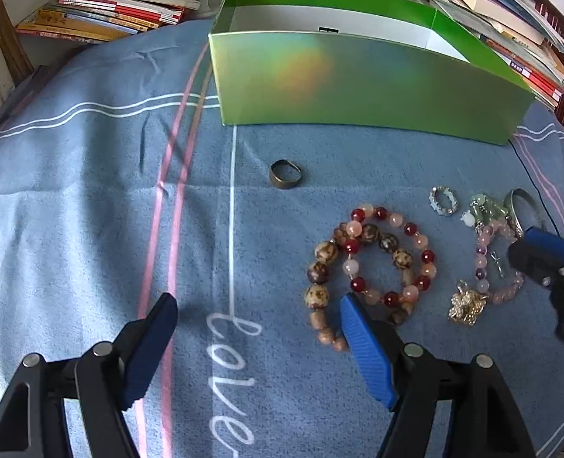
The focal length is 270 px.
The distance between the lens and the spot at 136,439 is 3.3 inches.
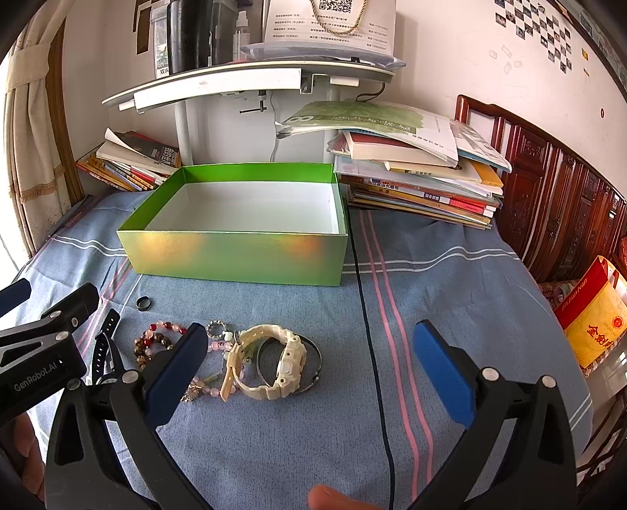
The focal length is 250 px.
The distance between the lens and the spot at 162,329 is 8.5 inches.
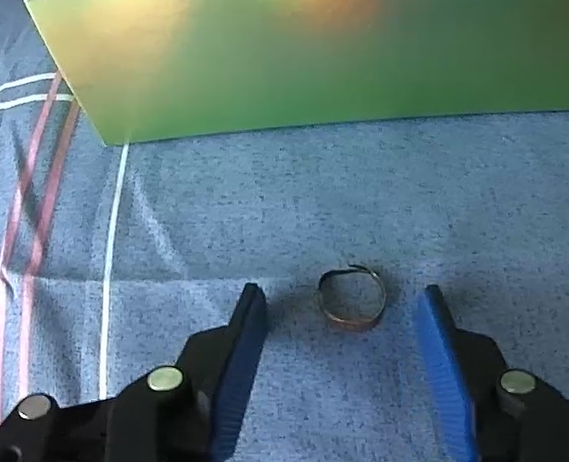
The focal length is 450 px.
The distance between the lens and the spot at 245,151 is 6.3 inches.
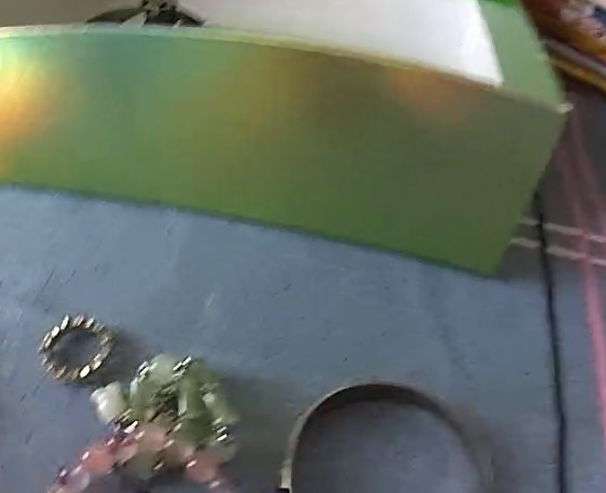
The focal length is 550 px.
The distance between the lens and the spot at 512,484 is 5.6 inches.
